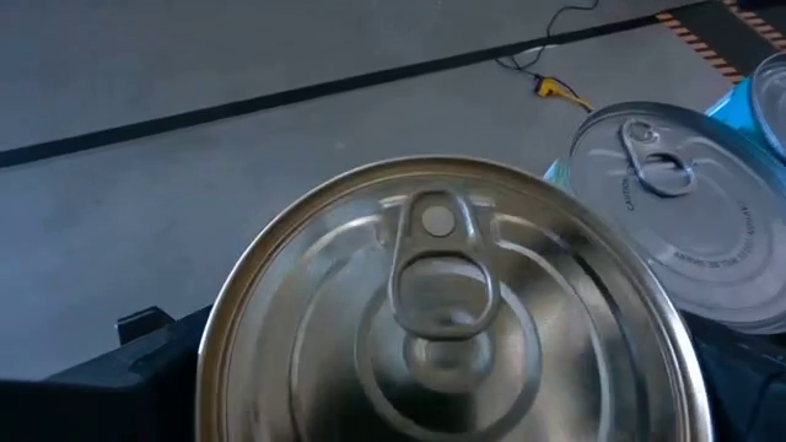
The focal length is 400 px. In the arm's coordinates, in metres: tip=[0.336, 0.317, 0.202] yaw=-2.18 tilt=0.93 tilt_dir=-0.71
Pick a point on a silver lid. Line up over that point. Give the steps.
Silver lid: pixel (440, 312)
Going straight down, the gripper lands at: (433, 294)
Offset right in the image ≈ -0.006 m
Offset up in the image ≈ -0.016 m
Image right, in the arm's axes = (cos(yaw), sin(yaw)) = (cos(-2.18), sin(-2.18)) = (-0.572, -0.820)
Image up, in the arm's axes = (-sin(yaw), cos(yaw)) = (0.820, -0.572)
Move = offset right · image right + offset up · image up = -0.006 · (-0.572, -0.820) + (-0.016) · (0.820, -0.572) = (-0.010, 0.014) m
Target = tip + move = (0.336, 0.317) + (-0.010, 0.014) = (0.326, 0.331) m
Distance to move = √((-0.010)² + 0.014²) = 0.017 m
Lined up to begin with (within 0.02 m)? 0.017 < 0.02, so yes
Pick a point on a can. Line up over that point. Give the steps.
Can: pixel (752, 108)
Going straight down, the gripper lands at: (433, 294)
Offset right in the image ≈ 0.129 m
Offset up in the image ≈ 0.080 m
Image right, in the arm's axes = (cos(yaw), sin(yaw)) = (cos(-2.18), sin(-2.18)) = (-0.572, -0.820)
Image up, in the arm's axes = (-sin(yaw), cos(yaw)) = (0.820, -0.572)
Move = offset right · image right + offset up · image up = 0.129 · (-0.572, -0.820) + 0.080 · (0.820, -0.572) = (-0.008, -0.152) m
Target = tip + move = (0.336, 0.317) + (-0.008, -0.152) = (0.328, 0.165) m
Distance to move = √((-0.008)² + (-0.152)²) = 0.152 m
Lined up to begin with (within 0.02 m)? 0.152 ≥ 0.02, so no
